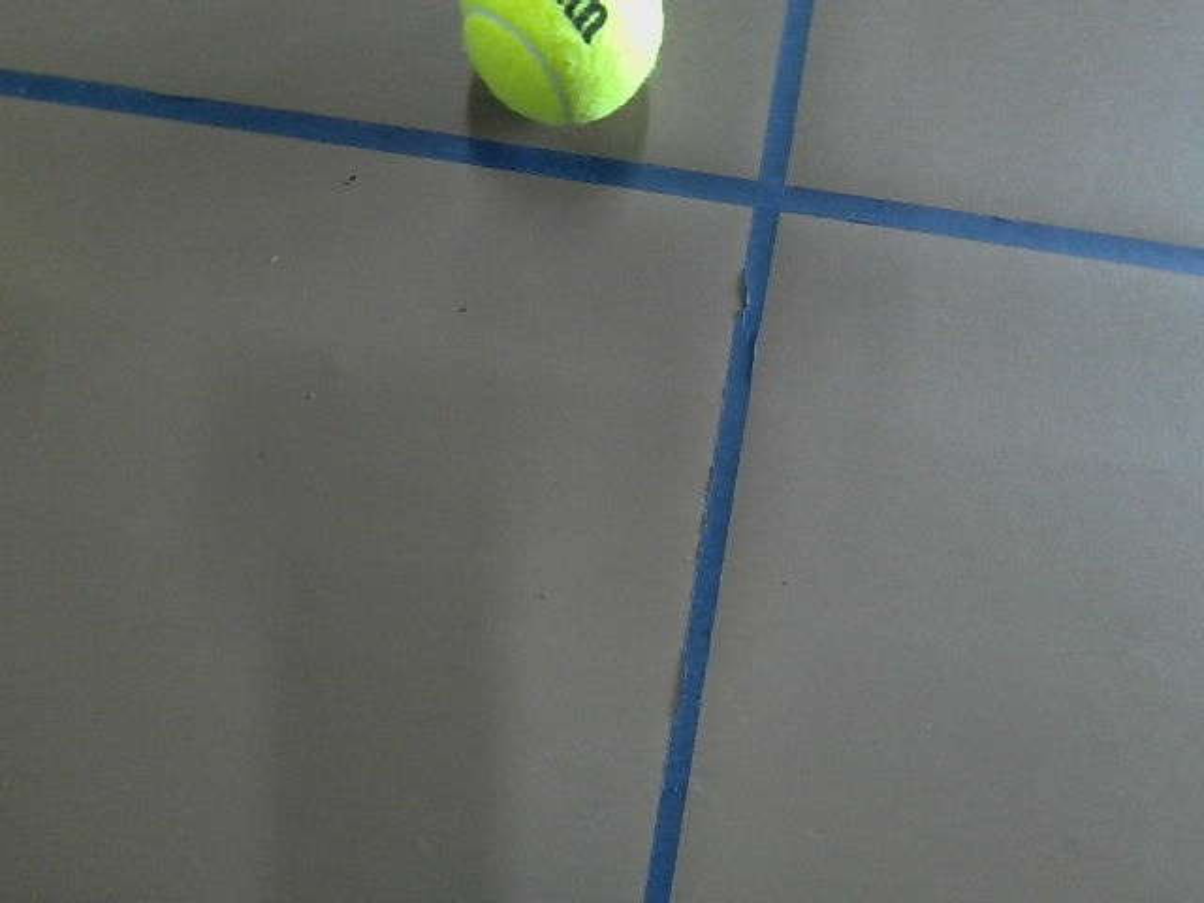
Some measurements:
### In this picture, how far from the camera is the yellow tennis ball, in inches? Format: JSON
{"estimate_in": 10.9}

